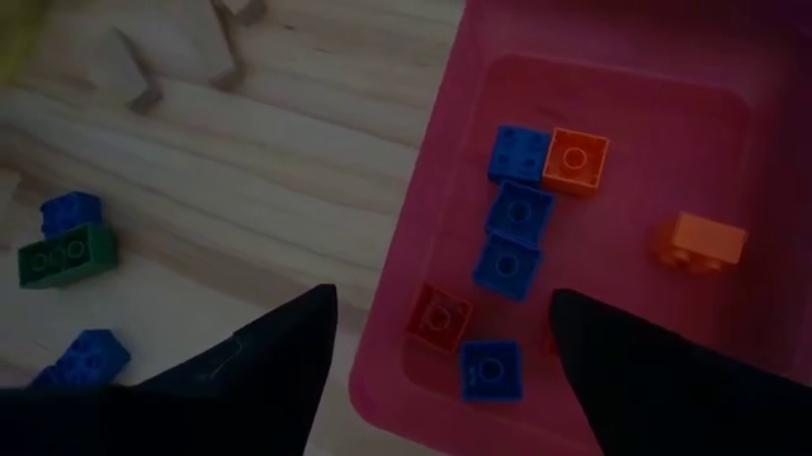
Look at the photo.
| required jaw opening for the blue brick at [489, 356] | 3.3 cm. |
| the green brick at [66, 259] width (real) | 3.5 cm. |
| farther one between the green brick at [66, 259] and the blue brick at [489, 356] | The green brick. |
